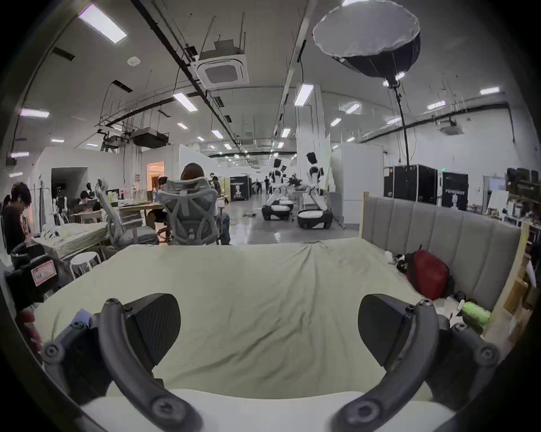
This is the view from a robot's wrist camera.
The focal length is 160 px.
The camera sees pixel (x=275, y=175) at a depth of 372 centimetres.
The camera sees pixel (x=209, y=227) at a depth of 147 centimetres.
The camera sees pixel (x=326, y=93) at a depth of 519 centimetres.
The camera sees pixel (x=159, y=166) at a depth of 588 centimetres.
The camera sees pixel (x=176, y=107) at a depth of 502 centimetres.
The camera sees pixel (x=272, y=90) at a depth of 520 centimetres.
